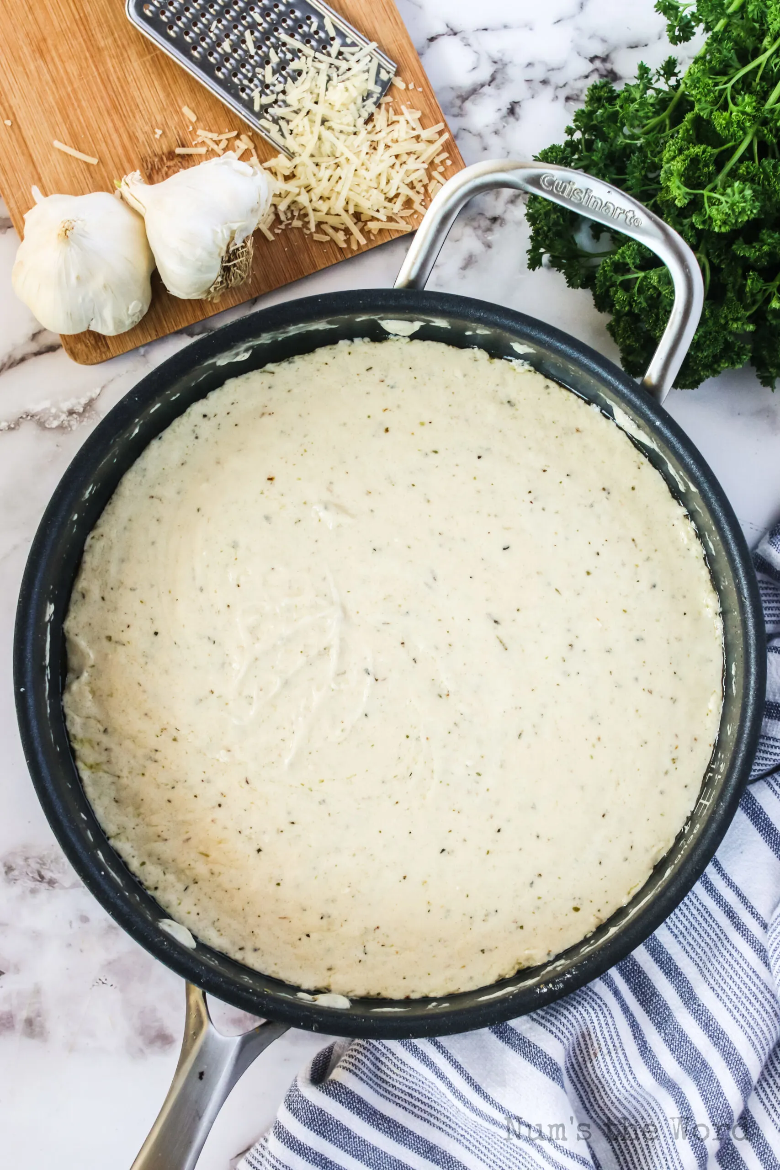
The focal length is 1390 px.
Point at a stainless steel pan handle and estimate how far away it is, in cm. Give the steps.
Position in the image: (592, 208)
Endpoints: (444, 185), (702, 297)
Apparent size = √((702 − 444)² + (297 − 185)²) = 281 px
Actual size ≈ 11.4 cm
Distance from the camera = focal length × actual size ÷ apparent size = 1390 × 11.4 ÷ 281 = 56.4 cm
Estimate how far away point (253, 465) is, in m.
0.616
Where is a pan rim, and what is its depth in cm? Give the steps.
Position in the image: (38, 710)
Endpoints: (324, 301), (412, 1032)
Apparent size = √((412 − 324)² + (1032 − 301)²) = 736 px
Actual size ≈ 30.8 cm
Distance from the camera = focal length × actual size ÷ apparent size = 1390 × 30.8 ÷ 736 = 58.2 cm
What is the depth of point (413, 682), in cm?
61.8
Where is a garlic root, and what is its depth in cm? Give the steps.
Position in the image: (201, 222)
Endpoints: (177, 296), (228, 152)
Apparent size = √((228 − 177)² + (296 − 152)²) = 153 px
Actual size ≈ 6.6 cm
Distance from the camera = focal length × actual size ÷ apparent size = 1390 × 6.6 ÷ 153 = 60.0 cm
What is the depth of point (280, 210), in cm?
62.8
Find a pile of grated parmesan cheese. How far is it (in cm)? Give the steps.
Position in the image: (350, 155)
Endpoints: (296, 42), (385, 230)
Apparent size = √((385 − 296)² + (230 − 42)²) = 208 px
Actual size ≈ 9.3 cm
Distance from the camera = focal length × actual size ÷ apparent size = 1390 × 9.3 ÷ 208 = 62.1 cm
